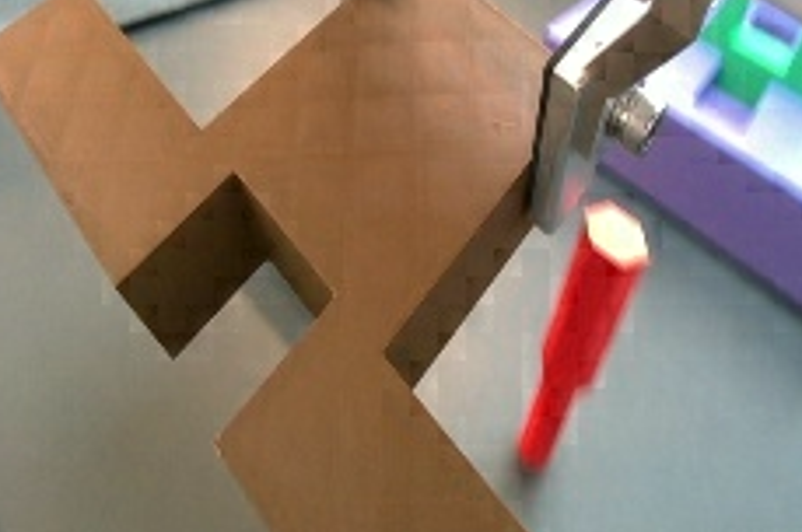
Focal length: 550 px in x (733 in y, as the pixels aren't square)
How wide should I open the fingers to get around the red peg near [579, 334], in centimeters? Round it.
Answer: 2 cm
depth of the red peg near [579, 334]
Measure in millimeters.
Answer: 195 mm
